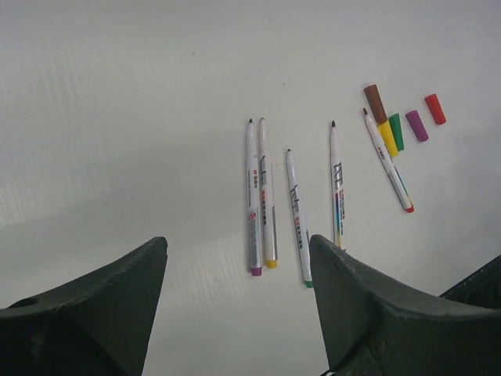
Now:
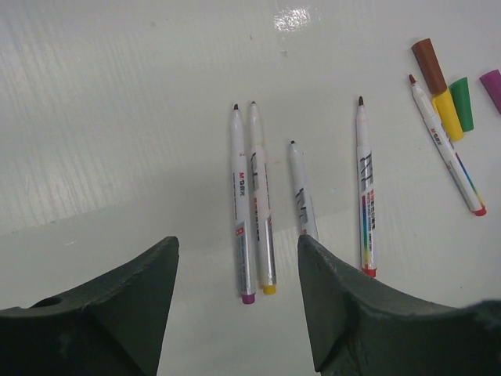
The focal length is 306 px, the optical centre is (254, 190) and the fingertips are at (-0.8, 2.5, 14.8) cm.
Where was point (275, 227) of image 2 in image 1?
[277, 214]
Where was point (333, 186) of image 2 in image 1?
[315, 185]
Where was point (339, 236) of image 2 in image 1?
[320, 223]
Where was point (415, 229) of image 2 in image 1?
[369, 220]
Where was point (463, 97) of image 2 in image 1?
[397, 127]
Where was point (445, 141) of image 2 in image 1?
[387, 156]
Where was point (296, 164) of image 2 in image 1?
[291, 167]
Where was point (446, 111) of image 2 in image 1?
[387, 136]
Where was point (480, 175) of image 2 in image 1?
[410, 183]
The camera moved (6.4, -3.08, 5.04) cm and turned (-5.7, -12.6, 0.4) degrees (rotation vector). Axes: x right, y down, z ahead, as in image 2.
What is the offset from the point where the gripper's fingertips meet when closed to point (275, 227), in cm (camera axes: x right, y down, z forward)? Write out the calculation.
In image 1: (277, 214)
Lens distortion: small
Without the rotation = (277, 214) rotated by (5.7, 12.6, -0.4) degrees = (347, 183)
Parallax in x = 347 - 275 = 72 px
Pixels from centre = 347 - 254 = 93 px
Depth = (focal length × move right - pixels from centre × move ahead) / parallax = (306 × 6.4 - 93 × 5.04) / 72 = (1958.4 - 468.72) / 72 = 1489.68 / 72 = 20.7 cm
Right of the camera = (x - centre x) × depth / focal length = (275 - 254) × 20.7 / 306 = 1.4 cm
Down from the camera = (y - centre y) × depth / focal length = (227 - 190) × 20.7 / 306 = 2.5 cm
Offset = (right, down, depth) - fingertips = (1.4, 2.5, 20.7) - (-0.8, 2.5, 14.8) = (2.2, 0.0, 5.9) cm
Would the fingertips close on that exact spot? no
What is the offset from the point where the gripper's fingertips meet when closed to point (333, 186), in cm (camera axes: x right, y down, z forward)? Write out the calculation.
In image 1: (315, 185)
Lens distortion: small
Without the rotation = (315, 185) rotated by (5.7, 12.6, -0.4) degrees = (390, 152)
Parallax in x = 390 - 333 = 57 px
Pixels from centre = 390 - 254 = 136 px
Depth = (focal length × move right - pixels from centre × move ahead) / parallax = (306 × 6.4 - 136 × 5.04) / 57 = (1958.4 - 685.44) / 57 = 1272.96 / 57 = 22.3 cm
Right of the camera = (x - centre x) × depth / focal length = (333 - 254) × 22.3 / 306 = 5.8 cm
Down from the camera = (y - centre y) × depth / focal length = (186 - 190) × 22.3 / 306 = -0.3 cm
Offset = (right, down, depth) - fingertips = (5.8, -0.3, 22.3) - (-0.8, 2.5, 14.8) = (6.6, -2.8, 7.5) cm
Would the fingertips close on that exact spot? no
